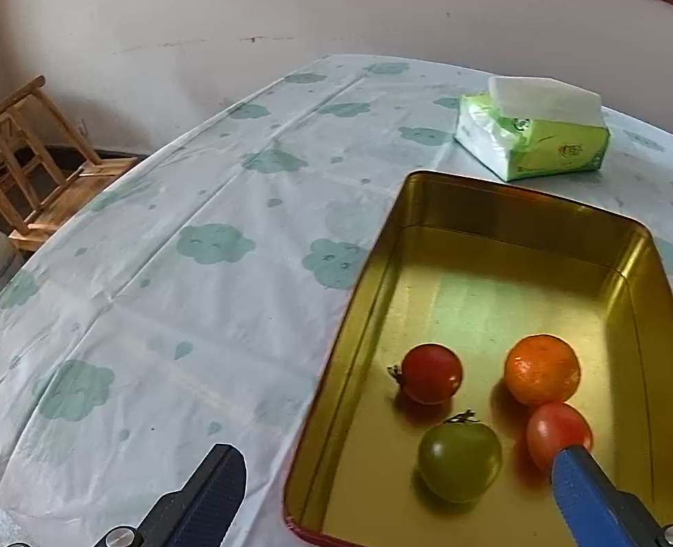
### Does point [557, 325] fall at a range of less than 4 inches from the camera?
No

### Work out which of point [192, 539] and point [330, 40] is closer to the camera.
Point [192, 539]

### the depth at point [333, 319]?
10.0 inches

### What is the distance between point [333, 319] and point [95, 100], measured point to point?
71.0 inches

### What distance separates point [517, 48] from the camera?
28.6 inches

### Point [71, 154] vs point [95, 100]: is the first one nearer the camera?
No

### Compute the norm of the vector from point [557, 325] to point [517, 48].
28.8 inches

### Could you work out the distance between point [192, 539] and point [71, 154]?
86.5 inches

